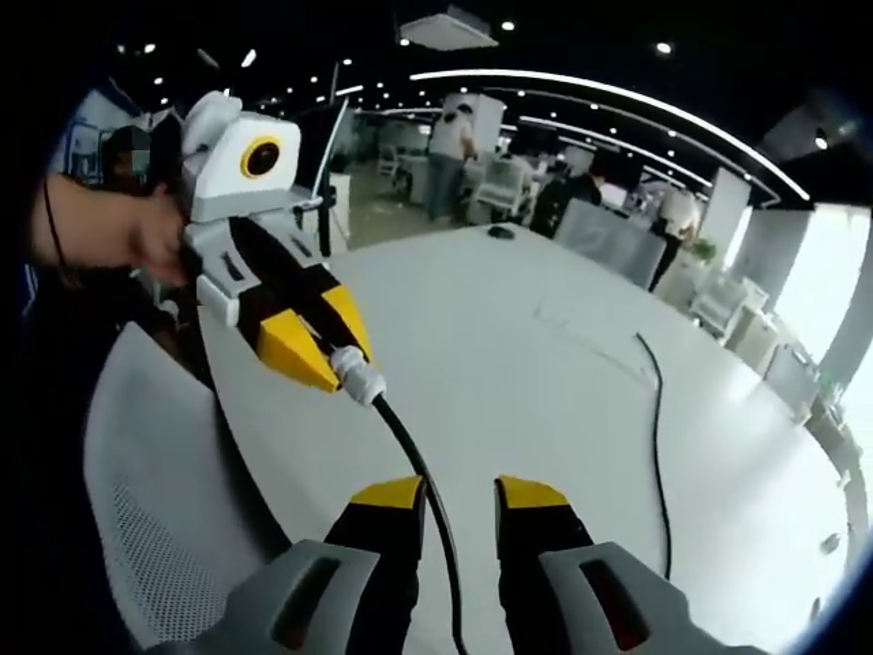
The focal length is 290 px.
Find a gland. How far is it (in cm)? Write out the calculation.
Position in the image: (359, 377)
Edge pixels: (342, 387), (369, 363)
Size in pixels = sqrt((369 - 342)^2 + (387 - 363)^2) = 36 px
Physical size ≈ 1.8 cm
Distance from the camera = focal length * physical size / size in pixels = 290 * 1.8 / 36 = 14.5 cm
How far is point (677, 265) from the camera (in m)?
2.342
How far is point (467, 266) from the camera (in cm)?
71.4
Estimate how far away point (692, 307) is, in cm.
211.4
